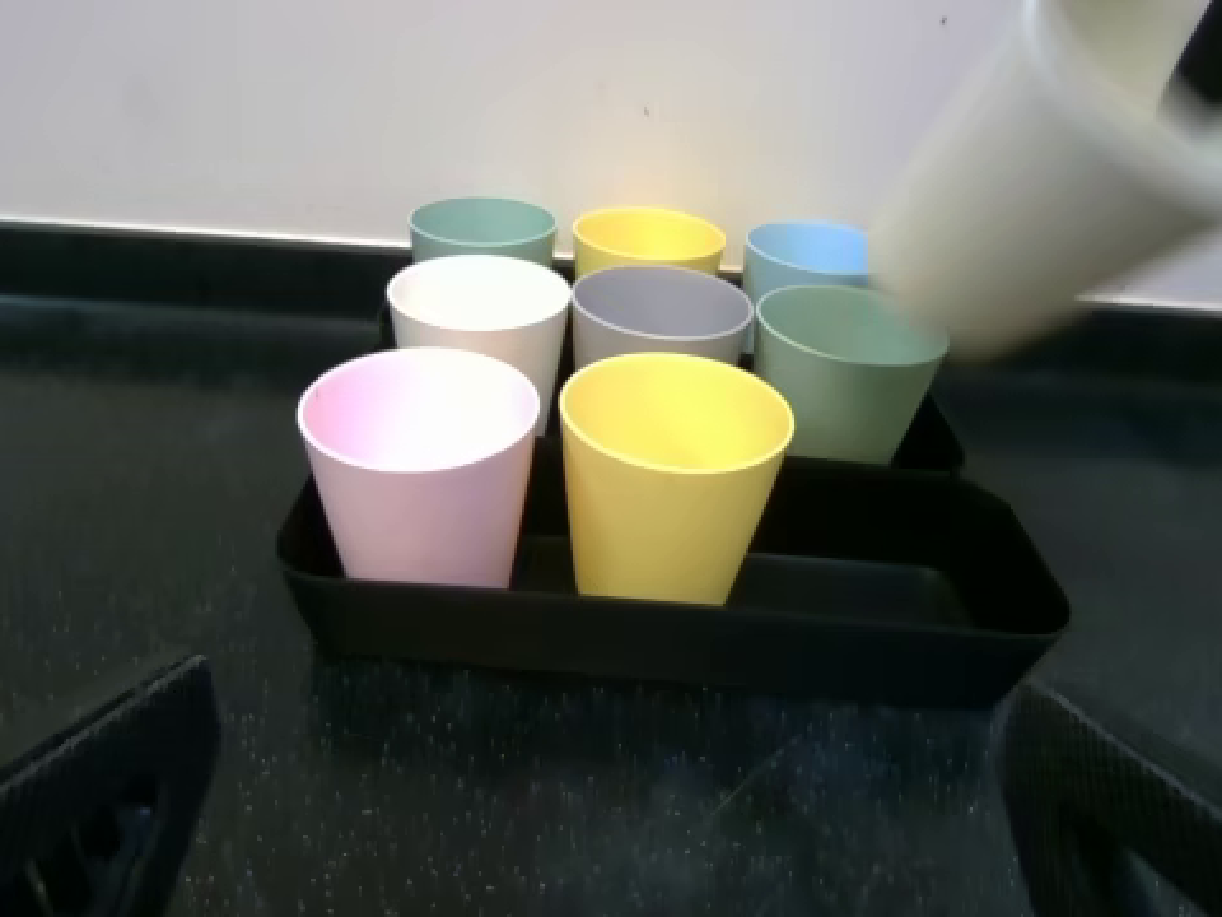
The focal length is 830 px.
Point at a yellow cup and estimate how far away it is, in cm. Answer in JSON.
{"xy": [675, 421], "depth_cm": 29.7}
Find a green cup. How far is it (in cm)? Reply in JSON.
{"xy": [841, 327], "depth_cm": 36.8}
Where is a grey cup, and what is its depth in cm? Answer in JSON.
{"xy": [670, 309], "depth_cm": 37.0}
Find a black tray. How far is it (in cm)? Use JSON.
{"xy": [902, 561], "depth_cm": 34.7}
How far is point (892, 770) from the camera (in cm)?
26.9
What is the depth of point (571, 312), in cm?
35.1
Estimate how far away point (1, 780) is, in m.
0.065
